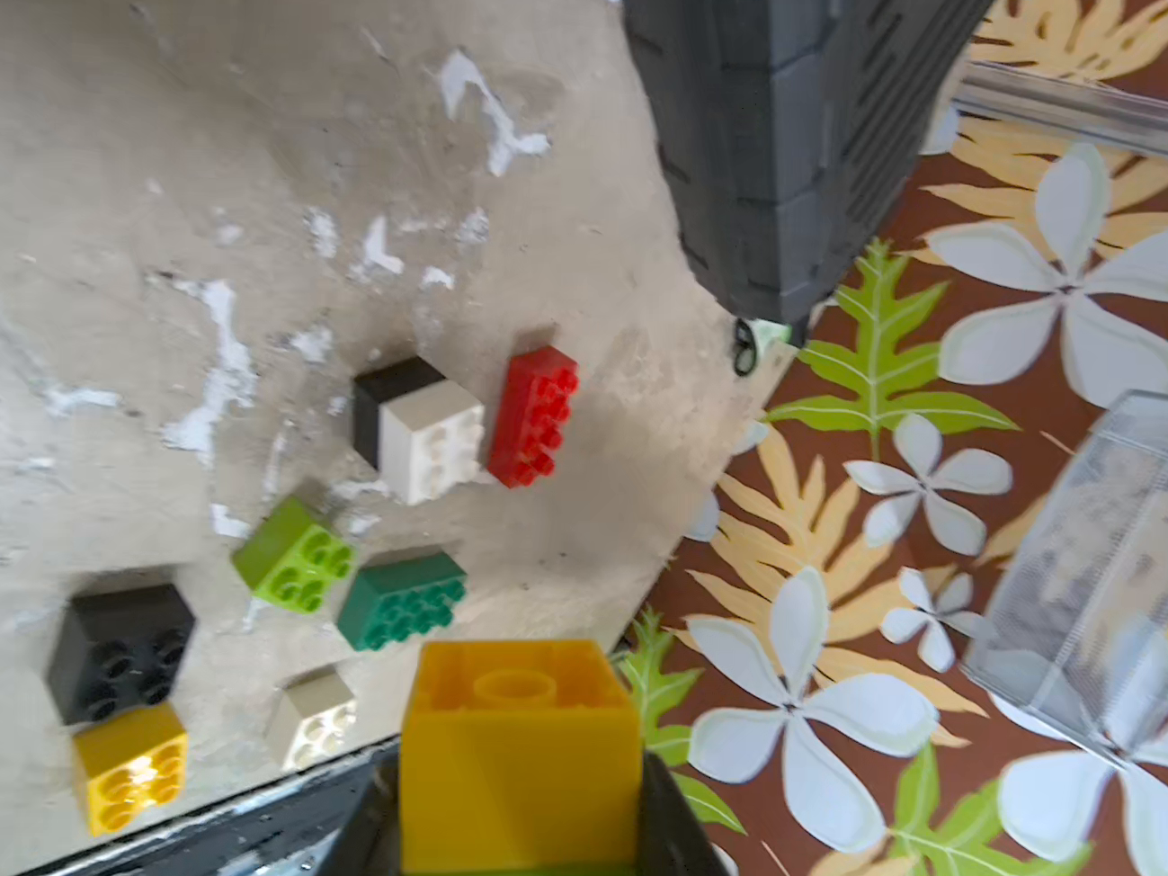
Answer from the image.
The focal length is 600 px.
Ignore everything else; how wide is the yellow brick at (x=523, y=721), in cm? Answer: My estimate is 3.2 centimetres.
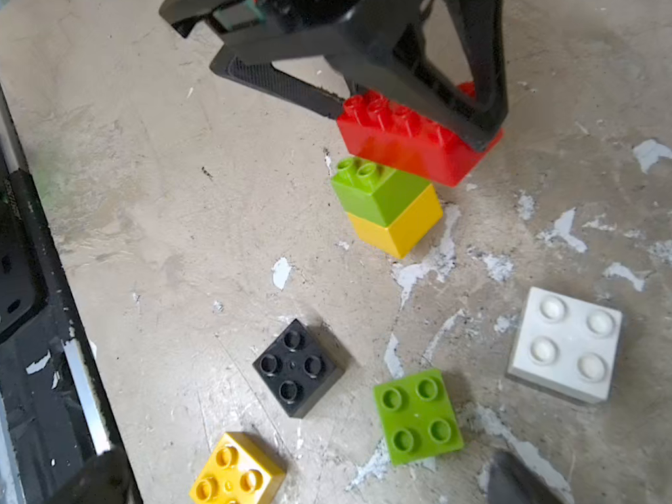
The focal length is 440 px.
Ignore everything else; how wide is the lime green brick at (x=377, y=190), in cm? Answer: My estimate is 2.4 centimetres.
